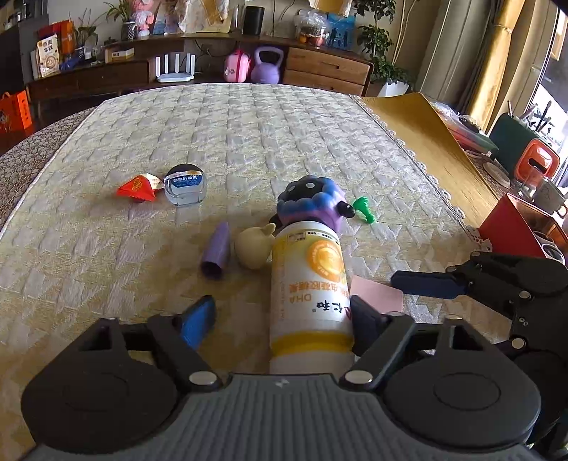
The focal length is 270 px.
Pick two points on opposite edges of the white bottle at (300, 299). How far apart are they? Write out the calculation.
True span ~ 4.1 cm
Edge pixels: (271, 299), (348, 299)
Span in pixels = 348 - 271 = 77 px
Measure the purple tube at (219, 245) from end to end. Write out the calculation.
True span ~ 3.9 cm
Edge pixels: (207, 277), (228, 223)
Span in pixels = sqrt((228 - 207)**2 + (277 - 223)**2) = 58 px
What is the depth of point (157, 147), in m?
0.273
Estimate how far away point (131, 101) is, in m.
0.362
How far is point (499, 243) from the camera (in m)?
0.232
